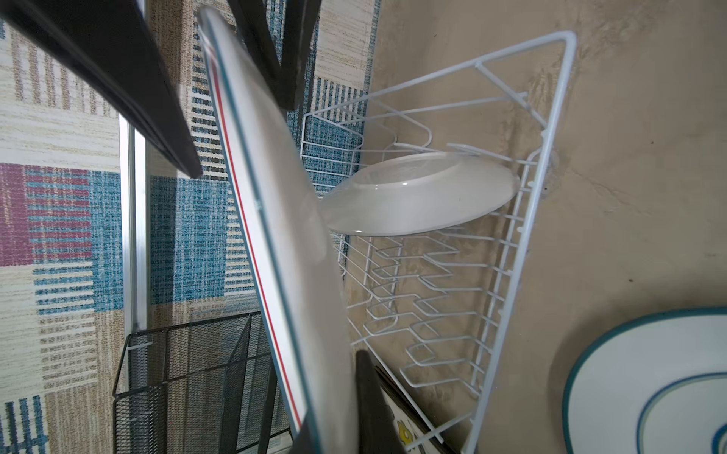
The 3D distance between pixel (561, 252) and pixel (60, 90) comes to 63 centimetres.
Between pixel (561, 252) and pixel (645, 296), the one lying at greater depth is pixel (561, 252).
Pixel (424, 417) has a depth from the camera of 7 centimetres.
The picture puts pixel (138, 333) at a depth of 41 centimetres.
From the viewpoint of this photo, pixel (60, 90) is 35 centimetres away.
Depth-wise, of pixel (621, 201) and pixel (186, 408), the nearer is pixel (621, 201).
